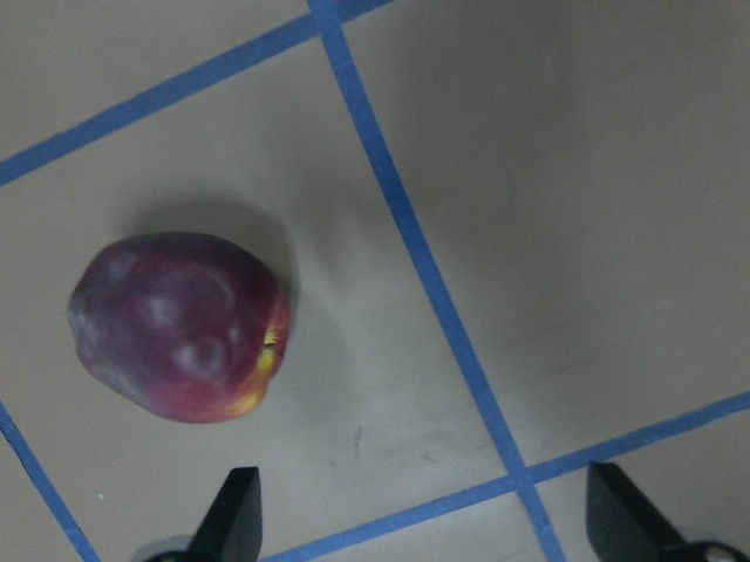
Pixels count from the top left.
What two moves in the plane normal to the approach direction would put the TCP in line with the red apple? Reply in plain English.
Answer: To aim the arm at the red apple, jog it 9.3 cm left and 3.7 cm up.
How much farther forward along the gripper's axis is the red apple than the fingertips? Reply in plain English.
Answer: Along the tool axis, the red apple sits beyond the tool tip by 6.2 cm.
